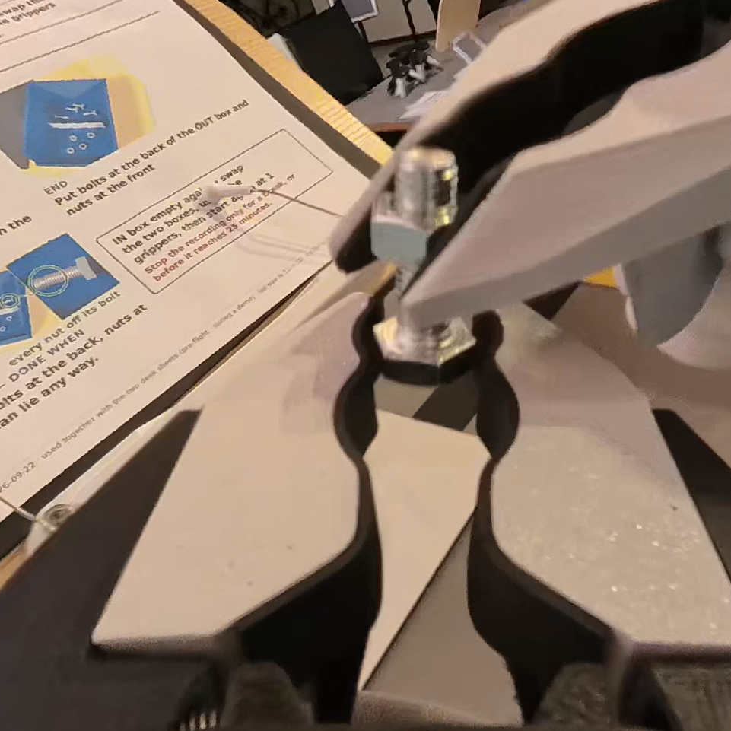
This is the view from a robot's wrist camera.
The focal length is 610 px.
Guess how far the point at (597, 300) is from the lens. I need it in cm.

50.2 cm

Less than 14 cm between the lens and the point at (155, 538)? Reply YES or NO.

YES

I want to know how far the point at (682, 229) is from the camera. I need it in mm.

87 mm

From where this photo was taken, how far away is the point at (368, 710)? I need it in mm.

321 mm

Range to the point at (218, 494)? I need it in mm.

82 mm

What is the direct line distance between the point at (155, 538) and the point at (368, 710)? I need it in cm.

29.2 cm

